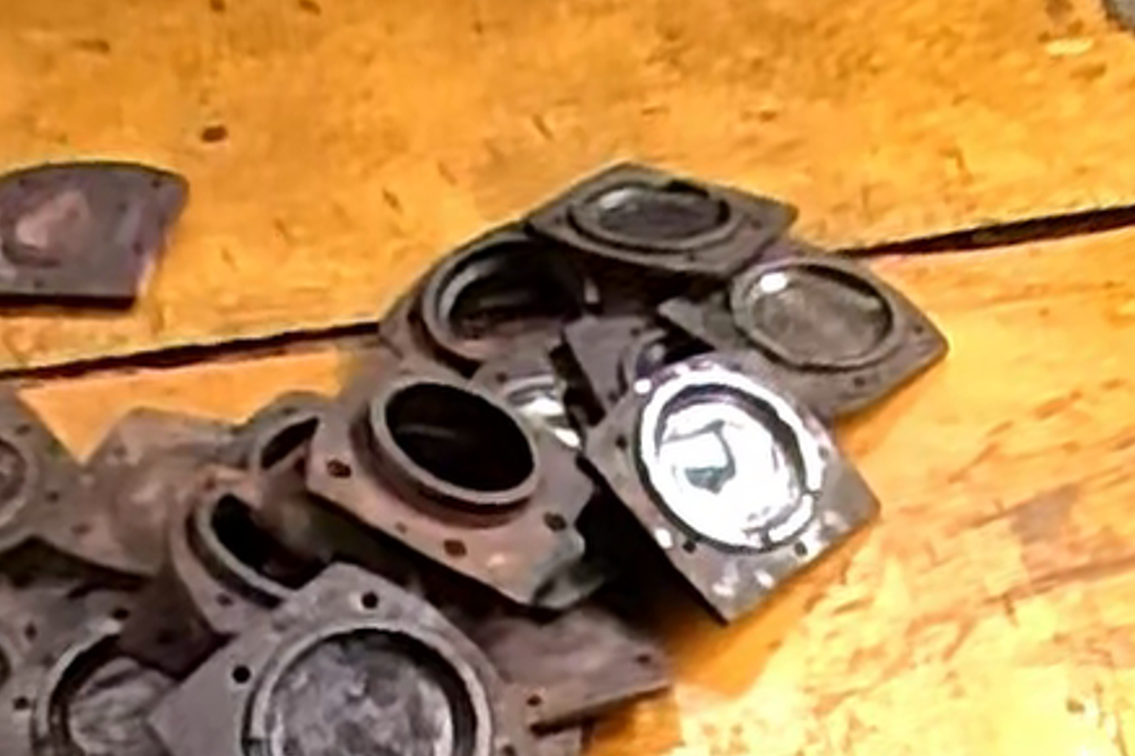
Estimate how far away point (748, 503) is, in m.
1.217
